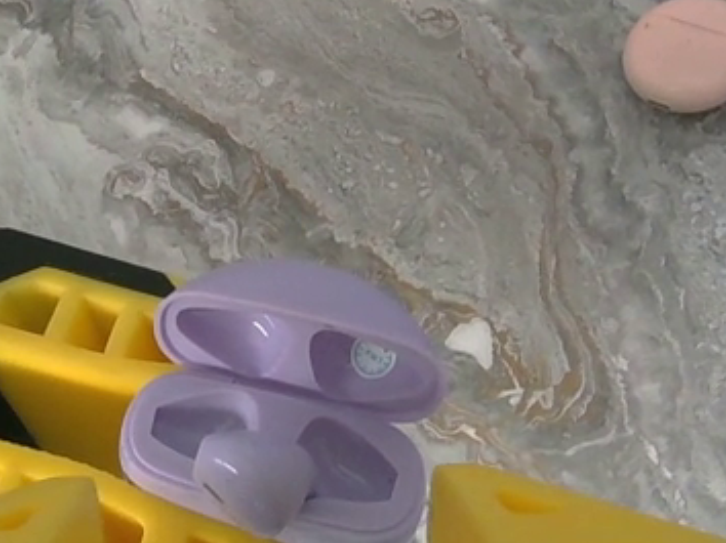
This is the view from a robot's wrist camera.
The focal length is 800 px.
If you read the photo like a line of Hebrew text, does the pink disc come before or after the middle?
before

Reading the objects left to right like words in a sentence, does the earbud seen at x=255, y=474 come before or after the pink disc?
before

If a portrait-mode effect kept the foreground crisp and blurred the background, which of the pink disc or the earbud seen at x=255, y=474 would end up sharper?
the earbud

Would `dist(the pink disc) < dist(the earbud seen at x=255, y=474)` evaluate to true, with dist measured from the camera?
no

